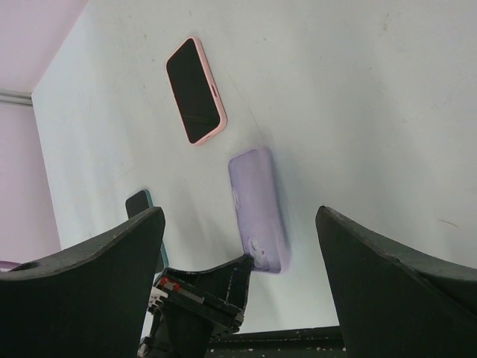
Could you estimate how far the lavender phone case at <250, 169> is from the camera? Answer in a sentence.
The depth is 378 millimeters.

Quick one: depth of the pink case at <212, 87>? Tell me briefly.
Estimated at 399 millimeters.

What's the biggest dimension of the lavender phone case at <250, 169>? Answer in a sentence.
It's about 156 millimeters long.

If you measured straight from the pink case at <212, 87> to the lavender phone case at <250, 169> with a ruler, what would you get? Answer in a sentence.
I get 126 millimeters.

